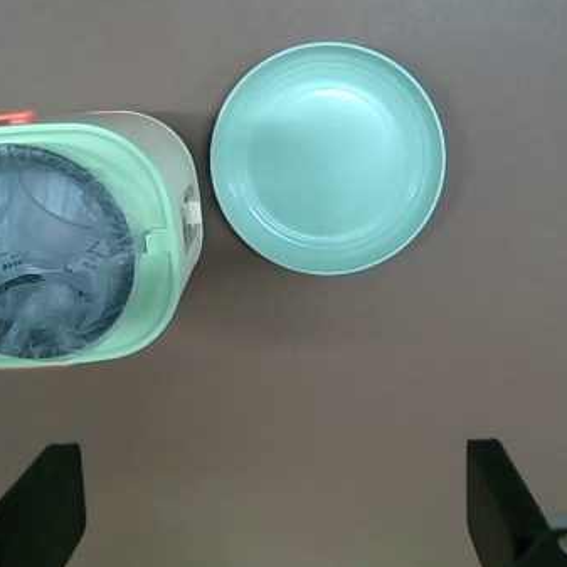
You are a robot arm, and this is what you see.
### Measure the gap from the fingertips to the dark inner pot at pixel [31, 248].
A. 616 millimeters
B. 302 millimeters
B

